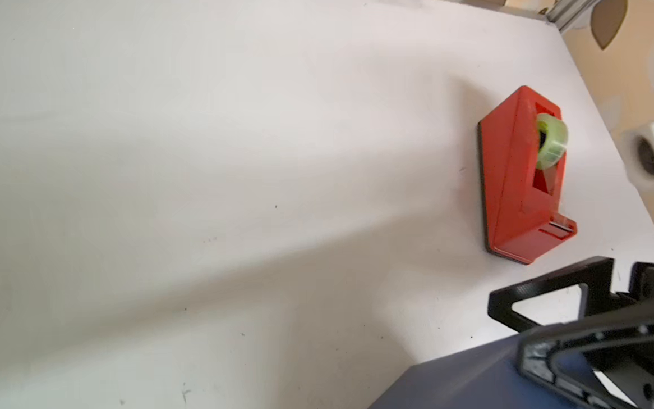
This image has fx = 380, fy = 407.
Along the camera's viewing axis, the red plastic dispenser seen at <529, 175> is 32.9 cm out.
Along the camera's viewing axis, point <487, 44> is 49.8 cm out.
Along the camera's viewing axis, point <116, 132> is 26.2 cm out.
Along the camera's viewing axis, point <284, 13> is 36.6 cm out.
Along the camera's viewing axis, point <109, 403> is 20.0 cm out.
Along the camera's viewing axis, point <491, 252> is 34.7 cm out.
